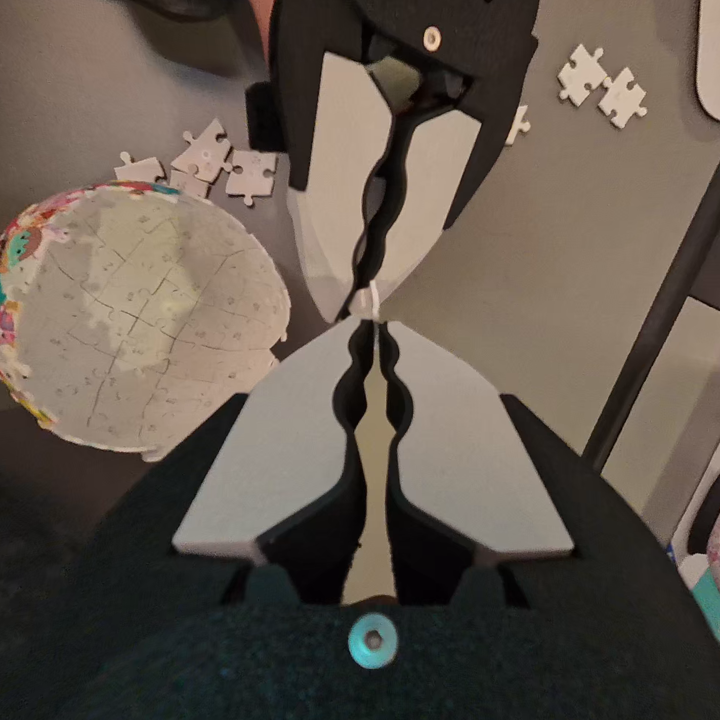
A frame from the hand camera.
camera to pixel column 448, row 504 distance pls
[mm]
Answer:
about 69 mm
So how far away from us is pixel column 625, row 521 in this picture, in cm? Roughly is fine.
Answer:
about 7 cm
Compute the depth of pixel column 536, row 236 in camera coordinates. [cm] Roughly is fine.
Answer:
about 29 cm
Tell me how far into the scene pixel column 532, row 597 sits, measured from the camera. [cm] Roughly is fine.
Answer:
about 6 cm
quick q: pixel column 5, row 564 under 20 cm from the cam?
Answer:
no
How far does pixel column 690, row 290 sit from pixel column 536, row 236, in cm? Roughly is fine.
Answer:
about 13 cm
